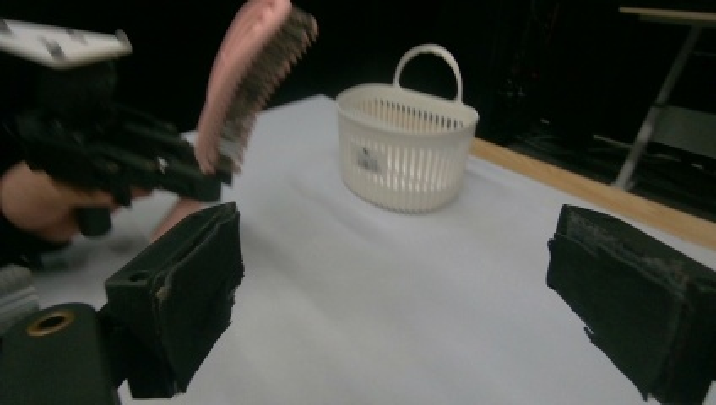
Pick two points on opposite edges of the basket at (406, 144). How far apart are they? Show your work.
True size: about 14.3 cm
Edge pixels: (338, 133), (475, 126)
Size in the image = sqrt((475 - 338)^2 + (133 - 126)^2) = 137 px
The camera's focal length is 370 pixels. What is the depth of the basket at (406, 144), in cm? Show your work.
Distance = focal length * true size / size in the image = 370 * 14.3 / 137 = 38.6 cm
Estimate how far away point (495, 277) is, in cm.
33.4
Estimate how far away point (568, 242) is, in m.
0.085
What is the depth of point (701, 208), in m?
1.531
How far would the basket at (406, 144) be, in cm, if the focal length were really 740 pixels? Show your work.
Distance = focal length * true size / size in the image = 740 * 14.3 / 137 = 77.2 cm
